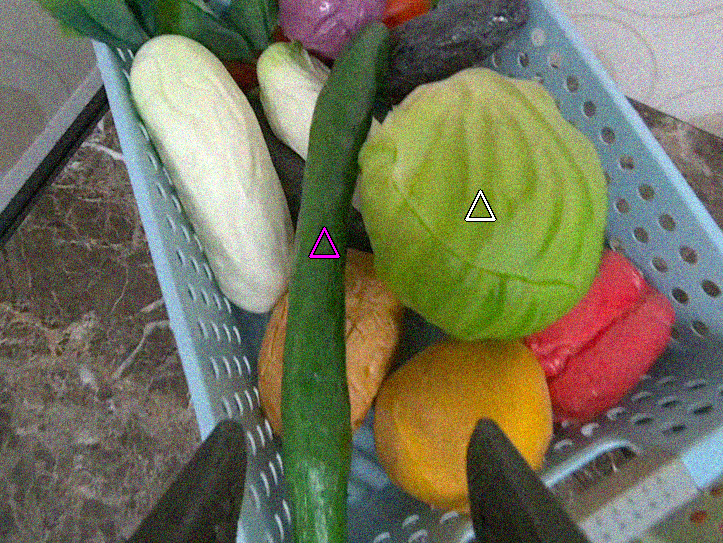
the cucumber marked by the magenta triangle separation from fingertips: 3in
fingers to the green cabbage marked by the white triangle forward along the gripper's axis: 2in
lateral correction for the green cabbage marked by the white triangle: Right
